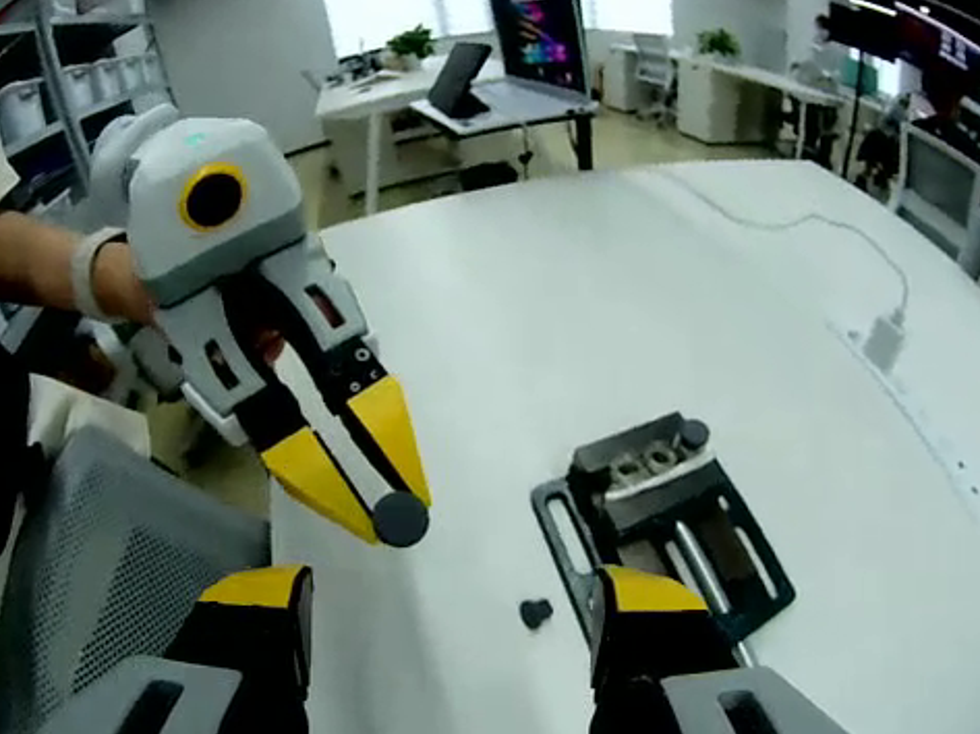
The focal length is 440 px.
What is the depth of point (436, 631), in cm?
22.1
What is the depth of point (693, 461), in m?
0.222
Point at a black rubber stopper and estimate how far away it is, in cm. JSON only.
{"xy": [400, 517], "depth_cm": 13.3}
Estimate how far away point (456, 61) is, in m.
0.702
